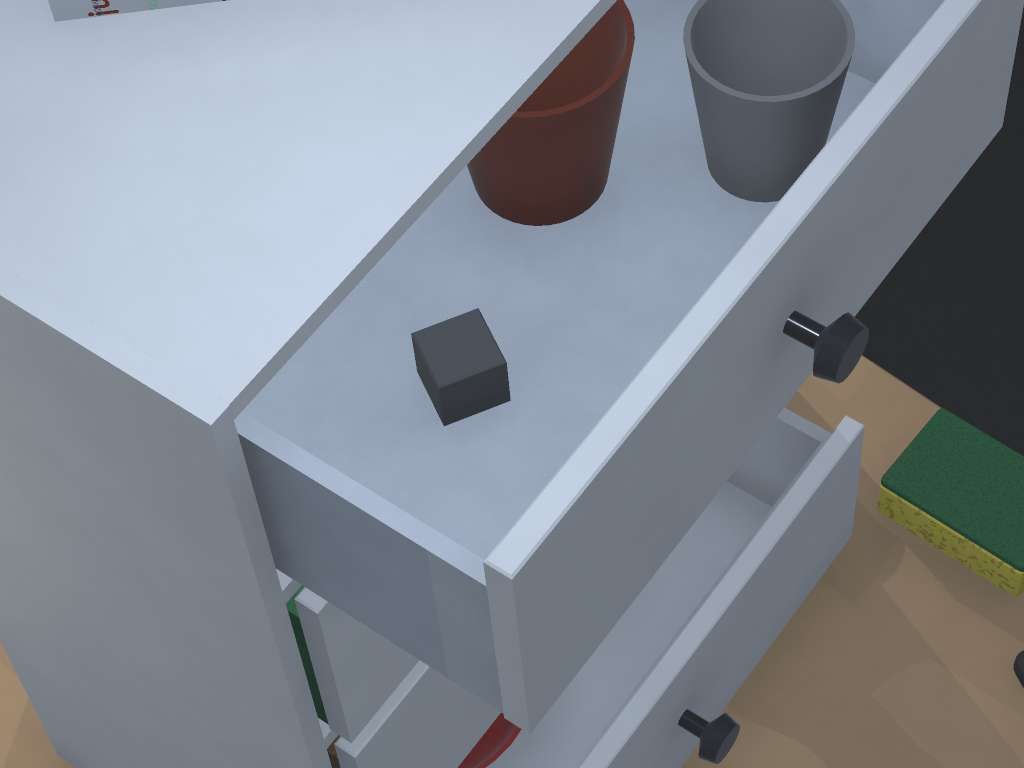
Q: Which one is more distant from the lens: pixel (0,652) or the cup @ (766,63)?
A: pixel (0,652)
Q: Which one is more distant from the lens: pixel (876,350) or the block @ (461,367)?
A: pixel (876,350)
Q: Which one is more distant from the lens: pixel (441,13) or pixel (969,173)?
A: pixel (969,173)
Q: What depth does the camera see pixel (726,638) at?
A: 127 centimetres
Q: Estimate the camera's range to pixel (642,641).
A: 137 centimetres
